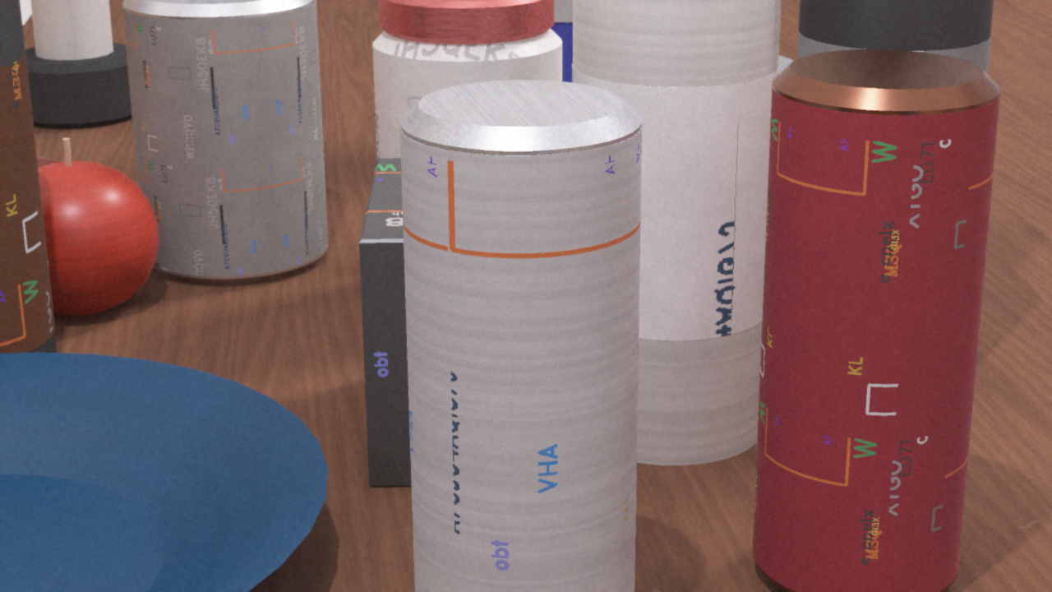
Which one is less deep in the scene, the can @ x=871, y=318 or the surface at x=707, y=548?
the can @ x=871, y=318
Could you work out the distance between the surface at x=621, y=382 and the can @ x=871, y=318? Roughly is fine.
around 6 centimeters
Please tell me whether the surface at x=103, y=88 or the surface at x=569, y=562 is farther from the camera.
the surface at x=103, y=88
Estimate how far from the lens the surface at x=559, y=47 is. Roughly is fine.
around 62 centimeters
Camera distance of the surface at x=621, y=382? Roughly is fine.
around 38 centimeters
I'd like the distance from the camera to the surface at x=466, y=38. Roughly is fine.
around 59 centimeters
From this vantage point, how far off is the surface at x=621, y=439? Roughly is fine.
around 39 centimeters
